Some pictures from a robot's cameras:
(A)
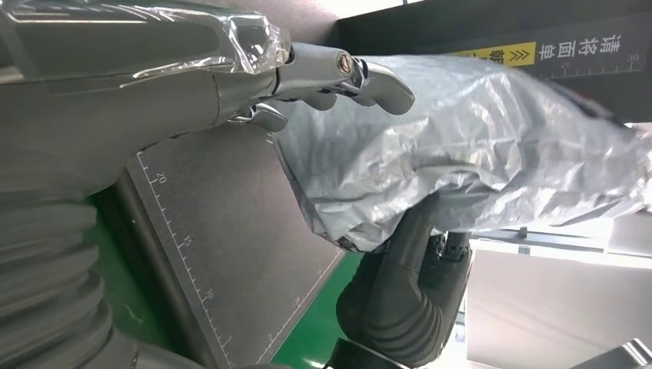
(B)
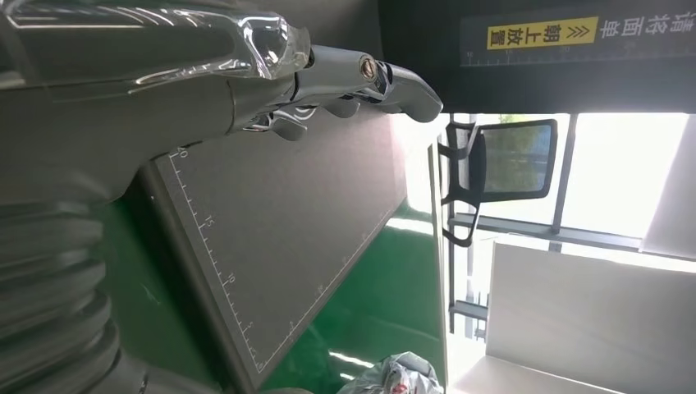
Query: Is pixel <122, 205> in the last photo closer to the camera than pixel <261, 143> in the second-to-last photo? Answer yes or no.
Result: yes
